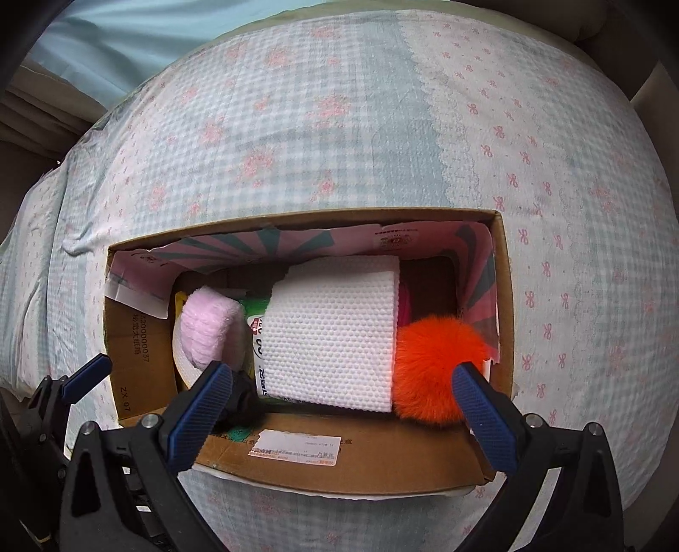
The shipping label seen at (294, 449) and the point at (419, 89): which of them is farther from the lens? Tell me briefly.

The point at (419, 89), I'd say.

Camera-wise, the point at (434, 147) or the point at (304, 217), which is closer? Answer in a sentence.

The point at (304, 217) is in front.

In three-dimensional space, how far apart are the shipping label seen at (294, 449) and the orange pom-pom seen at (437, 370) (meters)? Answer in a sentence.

The distance is about 0.118 metres.

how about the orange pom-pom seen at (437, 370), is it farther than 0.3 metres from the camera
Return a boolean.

False

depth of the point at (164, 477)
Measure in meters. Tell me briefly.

Approximately 0.044 metres.

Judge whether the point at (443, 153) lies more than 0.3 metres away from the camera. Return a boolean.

False

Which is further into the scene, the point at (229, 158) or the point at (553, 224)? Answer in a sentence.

That would be the point at (229, 158).

